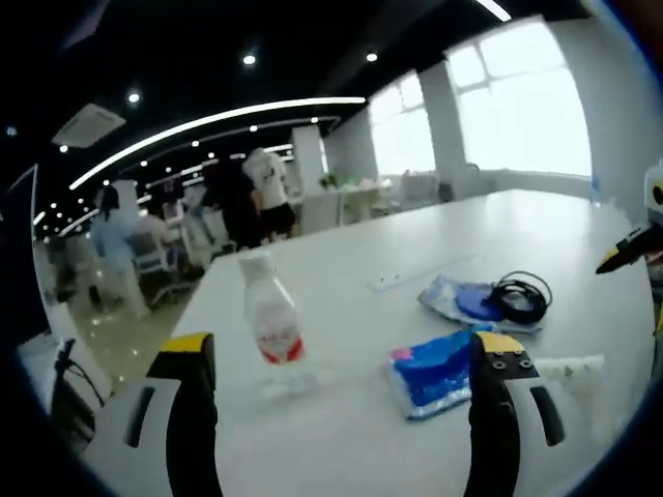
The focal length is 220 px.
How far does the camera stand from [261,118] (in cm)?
430.8

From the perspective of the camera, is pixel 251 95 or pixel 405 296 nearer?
pixel 405 296

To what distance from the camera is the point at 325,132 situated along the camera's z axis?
6.073 metres

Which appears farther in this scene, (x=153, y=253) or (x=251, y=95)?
(x=251, y=95)

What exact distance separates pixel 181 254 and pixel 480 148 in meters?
4.193

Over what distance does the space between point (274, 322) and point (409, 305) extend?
0.829 feet

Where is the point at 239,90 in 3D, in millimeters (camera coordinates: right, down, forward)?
(-1663, -2527, 2725)

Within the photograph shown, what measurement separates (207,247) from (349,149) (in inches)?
165.03

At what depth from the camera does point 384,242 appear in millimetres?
704

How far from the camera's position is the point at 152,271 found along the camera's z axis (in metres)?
1.866

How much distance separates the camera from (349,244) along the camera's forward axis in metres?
0.744

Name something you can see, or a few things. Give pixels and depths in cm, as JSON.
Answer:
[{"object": "bottle", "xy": [272, 319], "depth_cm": 18.3}, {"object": "bag", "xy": [461, 302], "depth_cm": 30.8}, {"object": "blue packet", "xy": [435, 373], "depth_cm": 18.7}]

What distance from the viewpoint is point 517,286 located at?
11.02 inches

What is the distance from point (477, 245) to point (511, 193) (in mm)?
1326

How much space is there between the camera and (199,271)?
9.103 feet

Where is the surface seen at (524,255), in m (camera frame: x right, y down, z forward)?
(0.476, 0.033, 0.417)

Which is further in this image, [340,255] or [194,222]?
[194,222]

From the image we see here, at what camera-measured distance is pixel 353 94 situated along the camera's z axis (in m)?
3.988
